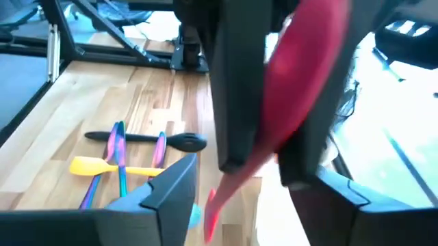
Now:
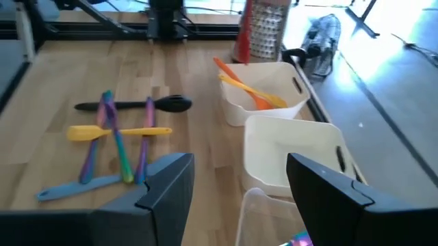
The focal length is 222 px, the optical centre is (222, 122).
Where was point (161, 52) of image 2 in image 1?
[182, 84]
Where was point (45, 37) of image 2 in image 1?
[72, 57]
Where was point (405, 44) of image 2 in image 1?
[433, 93]
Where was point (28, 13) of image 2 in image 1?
[59, 34]
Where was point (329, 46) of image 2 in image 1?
[353, 88]
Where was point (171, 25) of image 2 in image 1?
[196, 58]
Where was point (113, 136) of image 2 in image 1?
[118, 173]
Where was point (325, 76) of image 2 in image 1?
[346, 116]
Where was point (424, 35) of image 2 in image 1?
out of view
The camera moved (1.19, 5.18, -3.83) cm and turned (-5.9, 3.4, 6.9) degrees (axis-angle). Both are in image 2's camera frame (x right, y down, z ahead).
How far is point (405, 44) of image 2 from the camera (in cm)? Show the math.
Same point in image 1: (433, 93)
Lens distortion: small
Corrected for the turn = (433, 93) rotated by (5.9, -3.4, -6.9) degrees = (408, 48)
Disparity in y = 48 - 44 = 4 px, too small to triangulate
Depth ≈ 274.5 cm
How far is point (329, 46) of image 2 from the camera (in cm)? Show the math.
Same point in image 1: (353, 88)
Lens distortion: small
Corrected for the turn = (353, 88) rotated by (5.9, -3.4, -6.9) degrees = (332, 51)
Disparity in y = 51 - 46 = 5 px, too small to triangulate
Depth ≈ 193.7 cm
